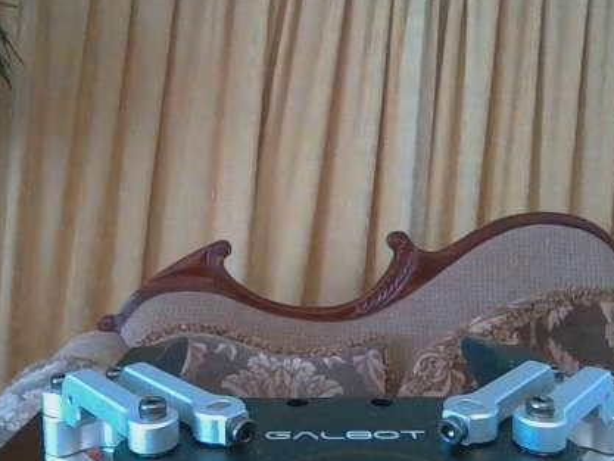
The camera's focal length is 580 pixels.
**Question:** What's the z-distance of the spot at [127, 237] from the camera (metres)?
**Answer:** 2.28 m

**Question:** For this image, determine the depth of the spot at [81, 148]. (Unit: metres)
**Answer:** 2.24 m

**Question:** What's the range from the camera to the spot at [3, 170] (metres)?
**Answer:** 2.20 m

